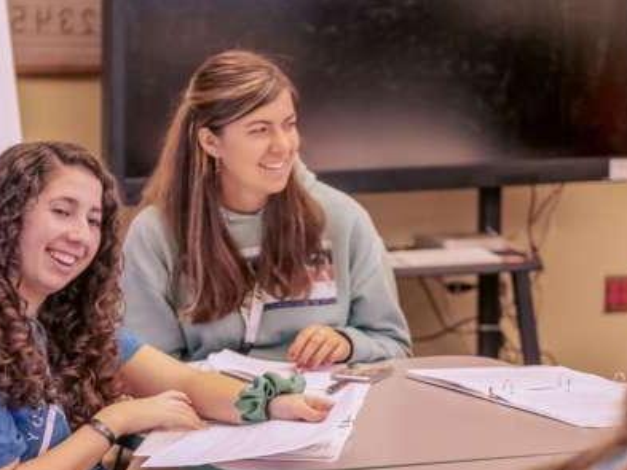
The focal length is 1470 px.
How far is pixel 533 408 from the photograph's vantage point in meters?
2.23

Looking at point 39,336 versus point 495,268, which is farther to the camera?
point 495,268

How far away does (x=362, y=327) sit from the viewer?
283 cm

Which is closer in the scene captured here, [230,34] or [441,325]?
[230,34]

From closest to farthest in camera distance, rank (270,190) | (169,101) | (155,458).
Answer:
(155,458), (270,190), (169,101)

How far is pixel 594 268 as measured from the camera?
482cm

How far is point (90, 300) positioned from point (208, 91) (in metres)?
0.71

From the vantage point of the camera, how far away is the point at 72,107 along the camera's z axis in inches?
157

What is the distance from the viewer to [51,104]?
3953 mm

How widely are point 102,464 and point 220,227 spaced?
68 centimetres

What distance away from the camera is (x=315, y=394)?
2.25 metres

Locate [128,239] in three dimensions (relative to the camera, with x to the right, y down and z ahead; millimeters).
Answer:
(-353, 9, 2799)

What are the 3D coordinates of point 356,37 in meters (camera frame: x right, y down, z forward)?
(0.12, -0.54, 4.01)

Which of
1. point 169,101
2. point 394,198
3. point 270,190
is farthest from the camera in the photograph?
point 394,198

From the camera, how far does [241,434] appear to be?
82.1 inches

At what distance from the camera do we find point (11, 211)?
2076mm

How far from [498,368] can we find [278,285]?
46cm

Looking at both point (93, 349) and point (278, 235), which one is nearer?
point (93, 349)

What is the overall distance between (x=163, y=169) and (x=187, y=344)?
35 cm

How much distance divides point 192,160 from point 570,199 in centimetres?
219

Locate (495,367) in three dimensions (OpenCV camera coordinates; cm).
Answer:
(31, 23, 255)

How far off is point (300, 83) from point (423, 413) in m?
1.88

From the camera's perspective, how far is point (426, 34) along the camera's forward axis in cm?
410
